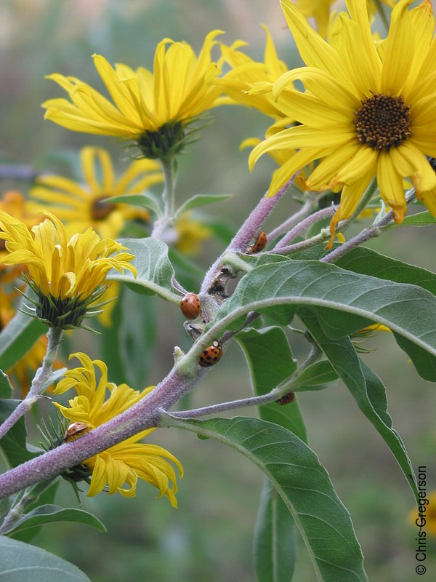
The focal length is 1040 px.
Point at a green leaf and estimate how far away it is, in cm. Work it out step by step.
Position in the image: (362, 391)
Edge pixels: (309, 311), (416, 498)
Apparent size = √((416 − 309)² + (498 − 311)²) = 215 px
Real size ≈ 6.6 cm
Depth = focal length × real size ÷ apparent size = 1040 × 6.6 ÷ 215 = 31.9 cm
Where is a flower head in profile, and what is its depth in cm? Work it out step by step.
Position in the image: (143, 97)
Edge pixels: (46, 118), (220, 71)
Apparent size = √((220 − 46)² + (118 − 71)²) = 180 px
Real size ≈ 6.8 cm
Depth = focal length × real size ÷ apparent size = 1040 × 6.8 ÷ 180 = 39.3 cm
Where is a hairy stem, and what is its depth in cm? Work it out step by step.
Position in the image: (366, 233)
Edge pixels: (323, 262), (416, 196)
Apparent size = √((416 − 323)² + (262 − 196)²) = 114 px
Real size ≈ 3.6 cm
Depth = focal length × real size ÷ apparent size = 1040 × 3.6 ÷ 114 = 32.8 cm
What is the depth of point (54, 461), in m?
0.31
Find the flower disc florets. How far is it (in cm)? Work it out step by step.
Position in the image: (383, 121)
Edge pixels: (362, 142), (403, 98)
Apparent size = √((403 − 362)² + (142 − 98)²) = 60 px
Real size ≈ 1.9 cm
Depth = focal length × real size ÷ apparent size = 1040 × 1.9 ÷ 60 = 32.9 cm
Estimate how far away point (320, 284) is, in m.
0.31
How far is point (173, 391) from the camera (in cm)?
31.9
